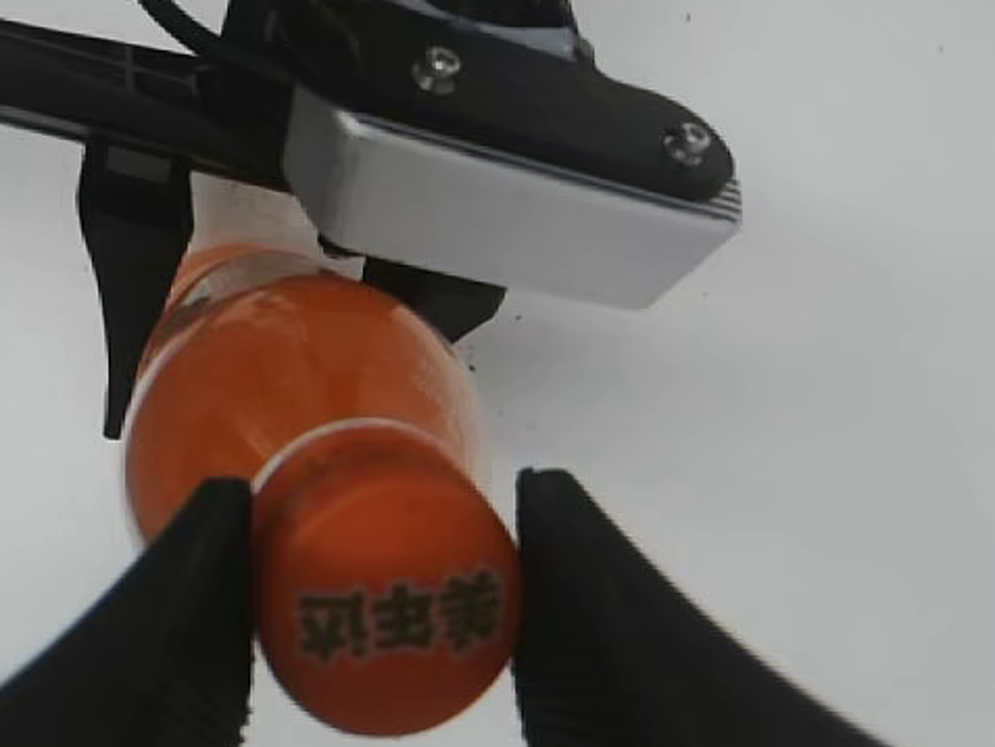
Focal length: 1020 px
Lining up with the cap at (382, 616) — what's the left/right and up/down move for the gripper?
0.1 cm left; 0.5 cm down.
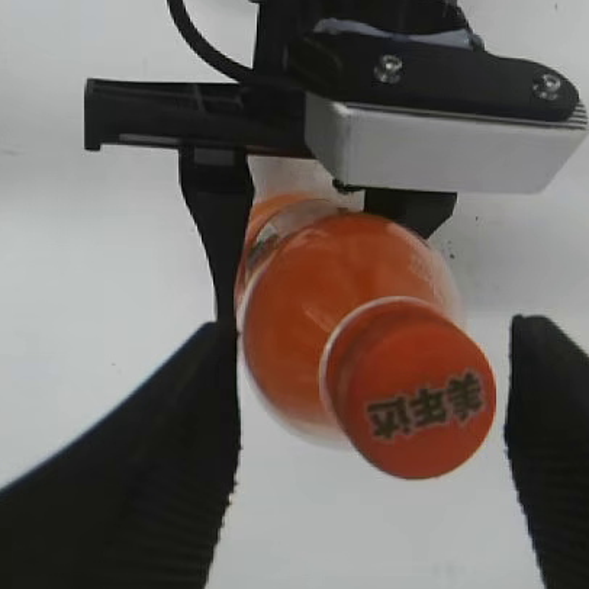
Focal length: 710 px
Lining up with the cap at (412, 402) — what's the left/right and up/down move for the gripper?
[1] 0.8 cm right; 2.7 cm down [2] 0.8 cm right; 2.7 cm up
[1] 0.8 cm right; 2.7 cm down
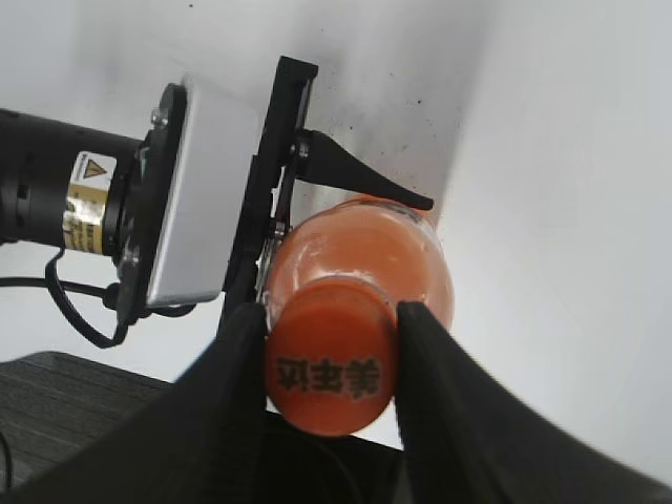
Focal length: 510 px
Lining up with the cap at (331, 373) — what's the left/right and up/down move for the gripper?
0.1 cm left; 0.6 cm down.
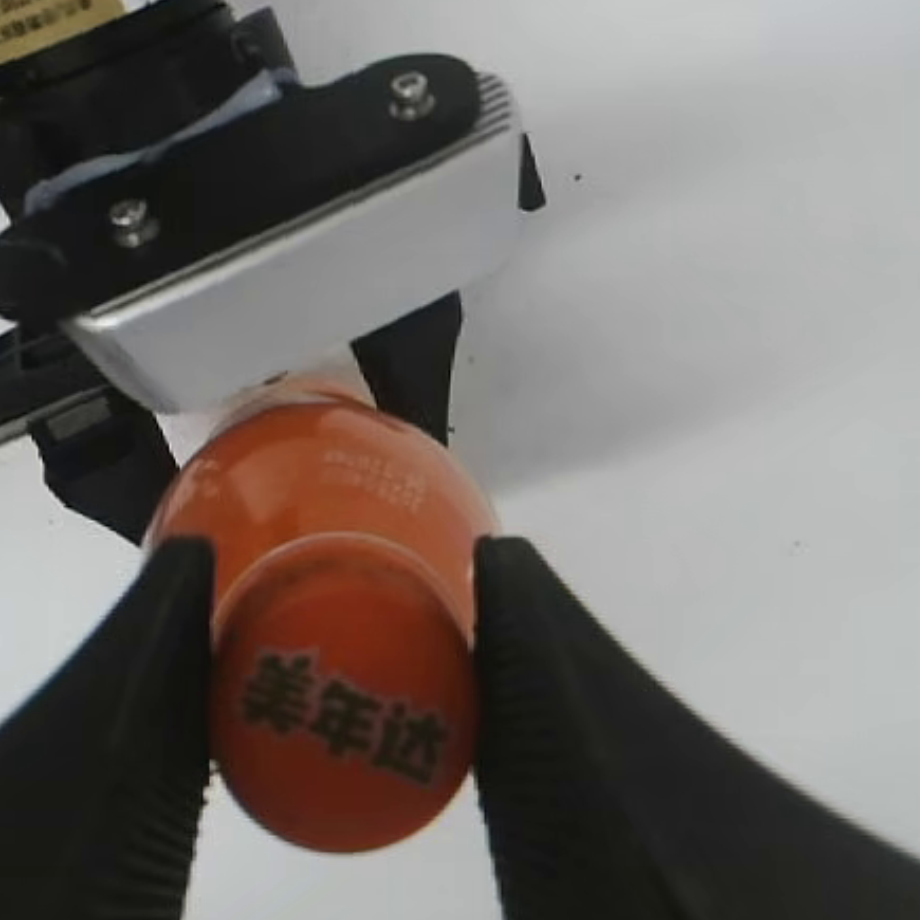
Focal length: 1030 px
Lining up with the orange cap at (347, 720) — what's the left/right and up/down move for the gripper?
0.0 cm left; 0.9 cm down.
